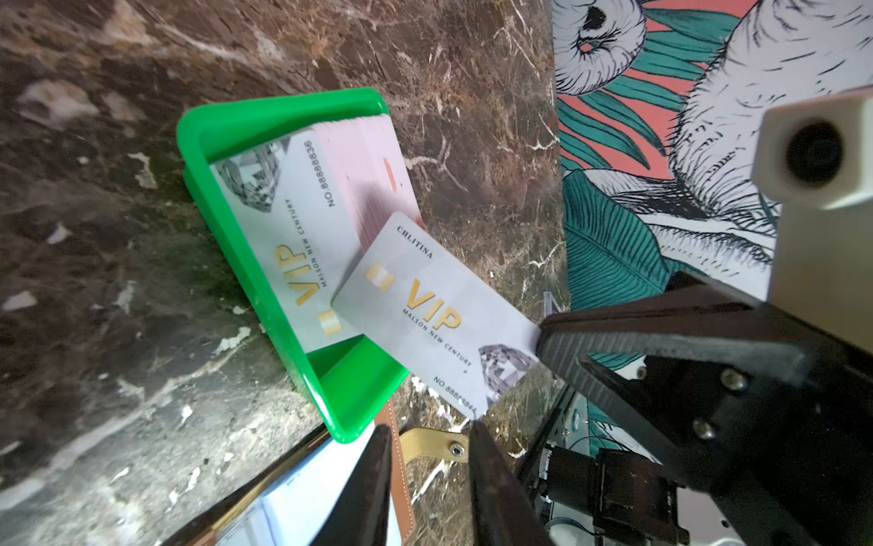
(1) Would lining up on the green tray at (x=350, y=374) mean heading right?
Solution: no
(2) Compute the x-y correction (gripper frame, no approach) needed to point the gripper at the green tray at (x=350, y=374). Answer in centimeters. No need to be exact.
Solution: left: 4 cm and down: 4 cm
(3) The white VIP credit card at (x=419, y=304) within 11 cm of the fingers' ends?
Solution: yes
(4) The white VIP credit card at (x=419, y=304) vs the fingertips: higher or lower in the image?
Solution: higher
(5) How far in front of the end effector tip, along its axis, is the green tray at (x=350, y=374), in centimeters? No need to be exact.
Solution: 6 cm
